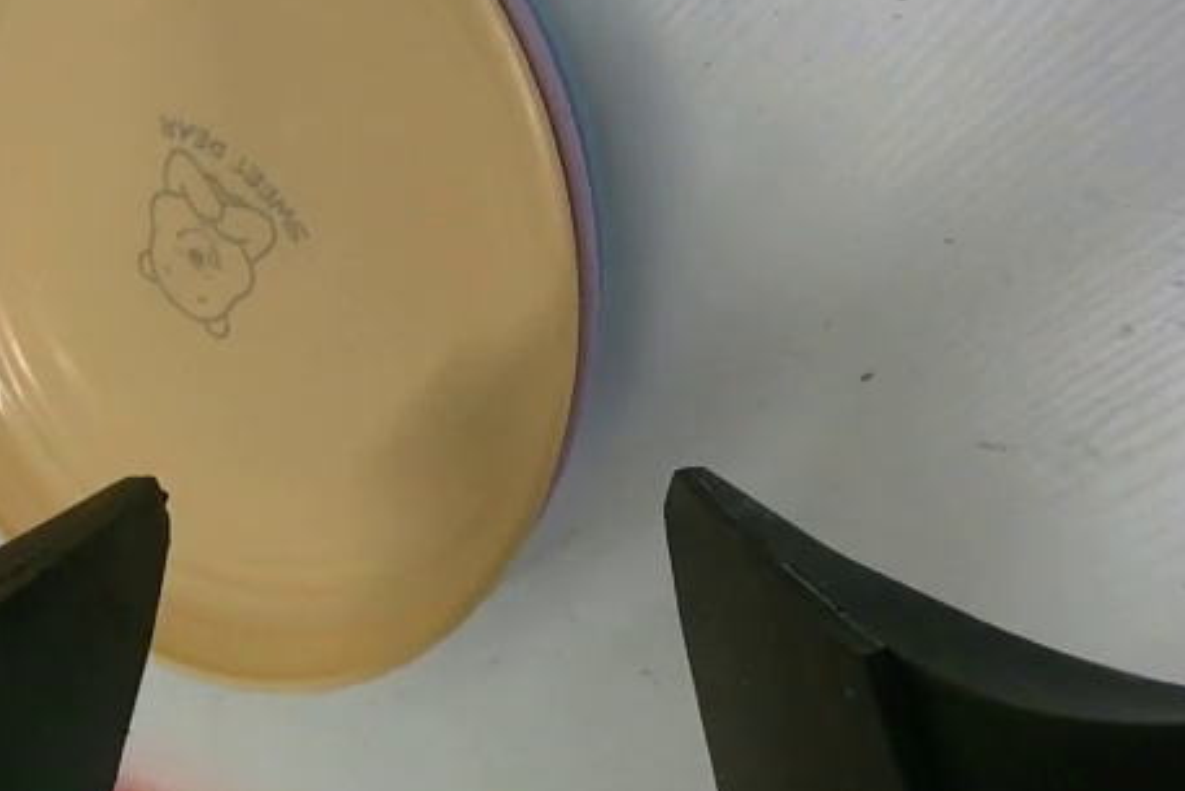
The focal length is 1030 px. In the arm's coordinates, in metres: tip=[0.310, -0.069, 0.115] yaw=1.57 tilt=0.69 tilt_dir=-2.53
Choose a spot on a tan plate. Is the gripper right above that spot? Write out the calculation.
Tan plate: pixel (206, 185)
Spot straight below the gripper: (547, 376)
Error right in the picture: about -0.088 m
Error up in the picture: about 0.029 m
Picture right, in the arm's axes = (cos(yaw), sin(yaw)) = (cos(1.57), sin(1.57)) = (0.001, 1.000)
Picture up, in the arm's axes = (-sin(yaw), cos(yaw)) = (-1.000, 0.001)
Move = error right * picture right + error up * picture up = -0.088 * (0.001, 1.000) + 0.029 * (-1.000, 0.001) = (-0.029, -0.088) m
Goal = tip + move = (0.310, -0.069) + (-0.029, -0.088) = (0.281, -0.157) m
Distance to move = sqrt((-0.029)^2 + (-0.088)^2) = 0.093 m
Lined up (within 0.02 m)? 0.093 >= 0.02, so no
